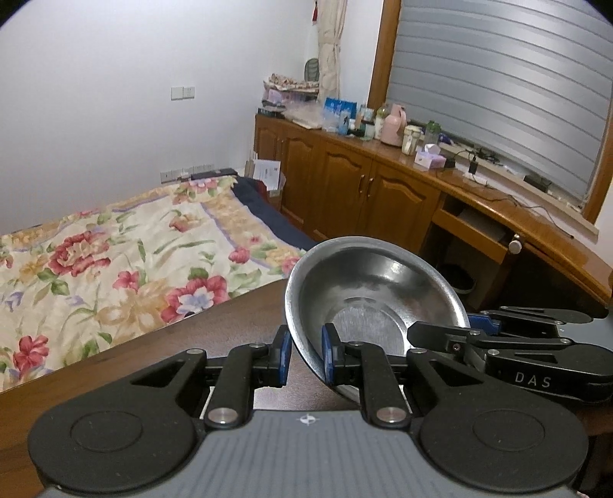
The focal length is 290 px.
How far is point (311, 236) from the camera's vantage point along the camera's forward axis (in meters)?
1.919

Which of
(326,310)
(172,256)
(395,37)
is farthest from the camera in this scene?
(395,37)

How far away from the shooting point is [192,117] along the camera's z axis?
1720 mm

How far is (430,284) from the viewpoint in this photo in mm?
209

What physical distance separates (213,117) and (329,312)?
2105 millimetres

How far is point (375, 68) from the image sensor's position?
1521 millimetres

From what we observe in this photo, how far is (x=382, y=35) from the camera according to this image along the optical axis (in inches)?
53.61

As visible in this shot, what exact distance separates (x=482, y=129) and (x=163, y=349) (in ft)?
5.568

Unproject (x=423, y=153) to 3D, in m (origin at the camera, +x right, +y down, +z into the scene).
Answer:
(0.548, -0.533, 1.209)

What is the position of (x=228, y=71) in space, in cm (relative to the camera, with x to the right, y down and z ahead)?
(-58.7, -140.7, 165.3)

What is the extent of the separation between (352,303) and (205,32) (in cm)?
212.5

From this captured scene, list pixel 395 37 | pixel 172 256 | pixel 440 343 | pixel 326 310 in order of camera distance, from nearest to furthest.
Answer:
pixel 440 343
pixel 326 310
pixel 172 256
pixel 395 37

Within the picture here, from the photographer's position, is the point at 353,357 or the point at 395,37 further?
the point at 395,37

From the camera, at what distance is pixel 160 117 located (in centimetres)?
156.4

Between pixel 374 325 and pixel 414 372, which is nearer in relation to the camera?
pixel 414 372

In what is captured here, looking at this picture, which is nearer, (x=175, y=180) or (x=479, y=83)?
(x=479, y=83)

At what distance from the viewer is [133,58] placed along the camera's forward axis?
3.875 feet

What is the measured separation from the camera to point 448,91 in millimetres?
1291

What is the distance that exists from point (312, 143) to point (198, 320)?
1.535 metres

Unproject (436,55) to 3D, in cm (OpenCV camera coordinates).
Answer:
(76.6, -125.9, 123.1)

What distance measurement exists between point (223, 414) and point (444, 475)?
2.02 inches

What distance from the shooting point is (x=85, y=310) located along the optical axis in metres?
0.603

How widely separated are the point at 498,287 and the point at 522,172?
1.016 metres
